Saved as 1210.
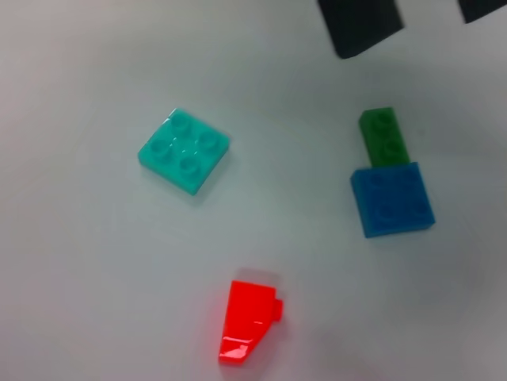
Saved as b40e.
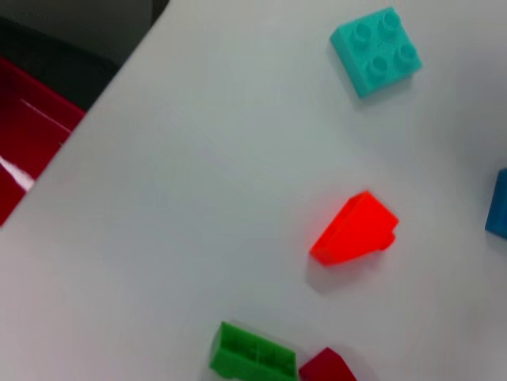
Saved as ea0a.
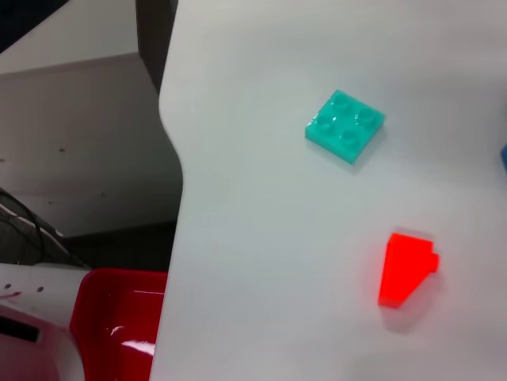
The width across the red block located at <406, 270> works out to 20 millimetres.
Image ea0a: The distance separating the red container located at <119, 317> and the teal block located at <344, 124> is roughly 577 millimetres.
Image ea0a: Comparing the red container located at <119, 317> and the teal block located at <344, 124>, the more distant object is the red container.
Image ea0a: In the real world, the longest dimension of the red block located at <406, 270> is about 30 millimetres.
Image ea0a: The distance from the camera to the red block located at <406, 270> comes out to 217 millimetres.
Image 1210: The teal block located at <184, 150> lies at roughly 224 millimetres from the camera.
